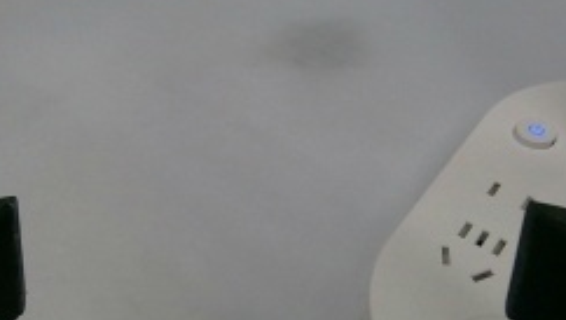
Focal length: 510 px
Looking at this photo, what's the depth of the lit blue button @ x=539, y=129?
(A) 22.9 centimeters
(B) 15.0 centimeters
Answer: A
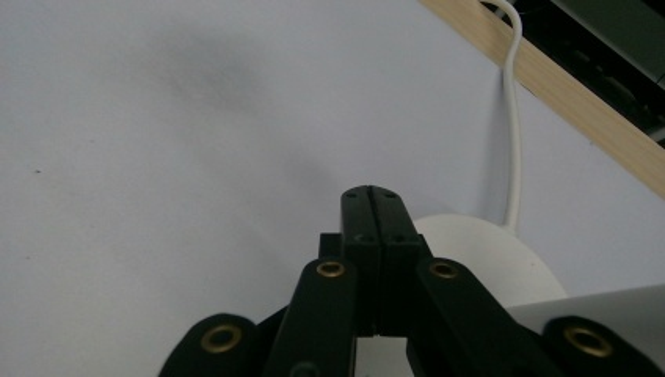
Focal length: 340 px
Looking at this photo, what's the depth of the spot at pixel x=137, y=209?
(A) 50.1 centimeters
(B) 96.2 centimeters
(C) 26.0 centimeters
(D) 13.5 centimeters
Answer: D
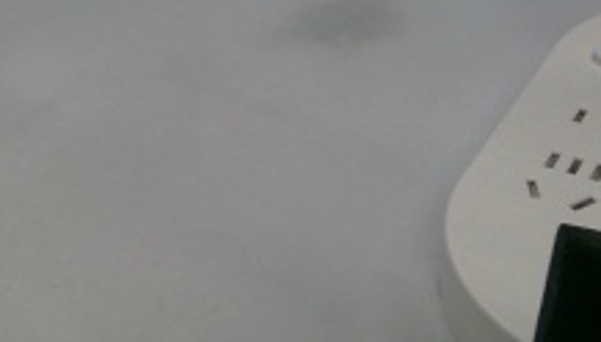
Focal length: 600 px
Looking at this photo, what's the depth of the spot at pixel x=368, y=164?
(A) 25.9 centimeters
(B) 12.8 centimeters
Answer: A
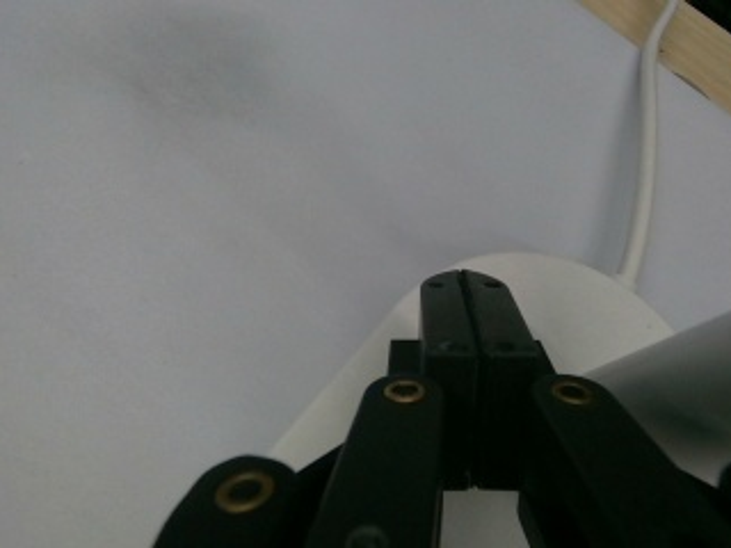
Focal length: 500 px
Looking at this photo, what's the depth of the spot at pixel x=544, y=526?
(A) 8.6 centimeters
(B) 6.0 centimeters
(C) 12.2 centimeters
(D) 17.5 centimeters
Answer: B
